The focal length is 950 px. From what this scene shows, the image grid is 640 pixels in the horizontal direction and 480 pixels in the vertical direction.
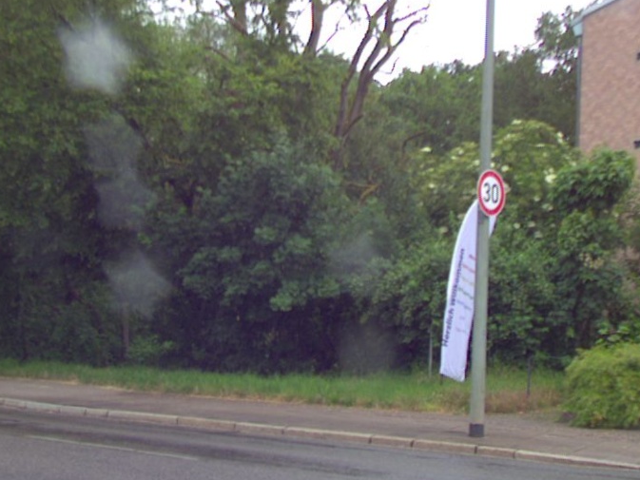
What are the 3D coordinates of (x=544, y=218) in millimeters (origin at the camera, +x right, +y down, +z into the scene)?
(4697, -418, 20846)

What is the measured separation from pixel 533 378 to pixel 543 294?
5.15 feet

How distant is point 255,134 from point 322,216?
3.42 meters

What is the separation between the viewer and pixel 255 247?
67.8 feet

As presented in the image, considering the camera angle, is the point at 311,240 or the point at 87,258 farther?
the point at 87,258

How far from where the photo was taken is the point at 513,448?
12.1 metres

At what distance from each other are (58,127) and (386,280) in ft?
25.1

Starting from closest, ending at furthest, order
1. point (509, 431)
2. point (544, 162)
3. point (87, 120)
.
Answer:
point (509, 431) < point (87, 120) < point (544, 162)

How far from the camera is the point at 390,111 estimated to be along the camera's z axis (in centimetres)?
4467

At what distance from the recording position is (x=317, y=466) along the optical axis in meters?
10.6

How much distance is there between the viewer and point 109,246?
74.0 feet

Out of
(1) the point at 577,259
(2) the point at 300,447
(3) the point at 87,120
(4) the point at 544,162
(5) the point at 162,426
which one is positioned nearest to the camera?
(2) the point at 300,447

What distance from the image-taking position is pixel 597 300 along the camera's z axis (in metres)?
18.1

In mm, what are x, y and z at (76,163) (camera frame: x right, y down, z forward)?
(-5289, -1609, 20250)

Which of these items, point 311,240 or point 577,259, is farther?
point 311,240

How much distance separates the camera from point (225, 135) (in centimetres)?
2124

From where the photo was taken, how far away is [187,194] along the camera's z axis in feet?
73.9

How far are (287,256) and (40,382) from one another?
7.48 meters

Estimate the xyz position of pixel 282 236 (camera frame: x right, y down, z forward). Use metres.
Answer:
(-0.83, -0.08, 20.19)

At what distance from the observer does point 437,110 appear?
60426 mm

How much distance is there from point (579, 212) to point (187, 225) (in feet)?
27.1

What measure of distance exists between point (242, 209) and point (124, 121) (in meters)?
3.58
